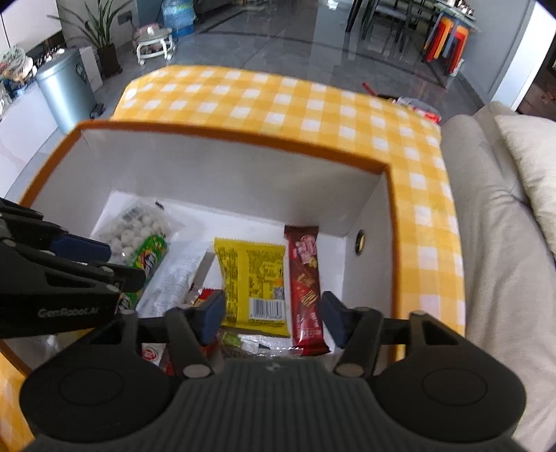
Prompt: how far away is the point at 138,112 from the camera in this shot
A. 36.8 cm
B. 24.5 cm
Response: A. 36.8 cm

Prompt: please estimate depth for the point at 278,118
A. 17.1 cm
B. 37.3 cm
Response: B. 37.3 cm

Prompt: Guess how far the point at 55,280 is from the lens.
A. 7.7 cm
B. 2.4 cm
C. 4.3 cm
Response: A. 7.7 cm

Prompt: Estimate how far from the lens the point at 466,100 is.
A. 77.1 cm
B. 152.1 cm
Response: B. 152.1 cm

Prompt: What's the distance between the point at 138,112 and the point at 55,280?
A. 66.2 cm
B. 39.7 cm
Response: B. 39.7 cm

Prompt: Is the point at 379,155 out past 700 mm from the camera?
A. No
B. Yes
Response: A. No

